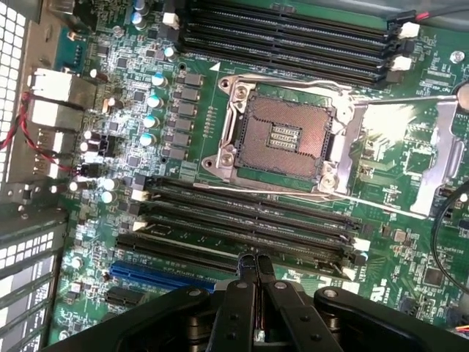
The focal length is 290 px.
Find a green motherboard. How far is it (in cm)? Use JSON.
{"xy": [410, 250], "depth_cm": 19.4}
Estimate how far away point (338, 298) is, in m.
0.099
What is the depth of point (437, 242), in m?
0.192
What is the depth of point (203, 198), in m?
0.201
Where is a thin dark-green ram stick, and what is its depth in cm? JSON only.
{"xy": [198, 243], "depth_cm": 18.8}
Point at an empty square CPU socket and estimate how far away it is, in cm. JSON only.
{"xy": [282, 140], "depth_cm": 19.7}
